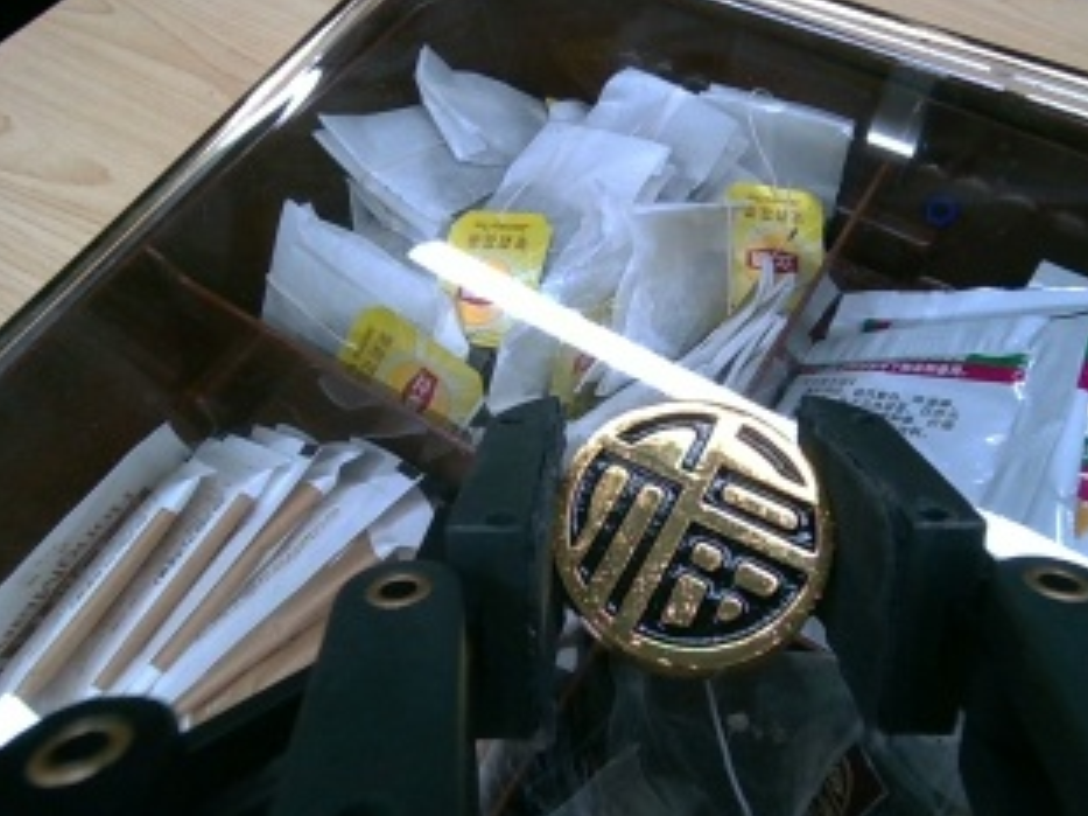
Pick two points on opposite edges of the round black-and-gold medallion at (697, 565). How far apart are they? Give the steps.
True span ≈ 3.0 cm
Endpoints: (655, 408), (725, 665)
Span in the image = sqrt((725 - 655)^2 + (665 - 408)^2) = 266 px
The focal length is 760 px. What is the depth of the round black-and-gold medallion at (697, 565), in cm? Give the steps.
Distance = focal length * true span / span in the image = 760 * 3.0 / 266 = 8.6 cm
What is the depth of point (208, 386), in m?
0.182
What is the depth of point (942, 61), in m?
0.169
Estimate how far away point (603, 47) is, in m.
0.207
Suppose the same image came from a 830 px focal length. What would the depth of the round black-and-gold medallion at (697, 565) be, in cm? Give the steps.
Distance = focal length * true span / span in the image = 830 * 3.0 / 266 = 9.4 cm
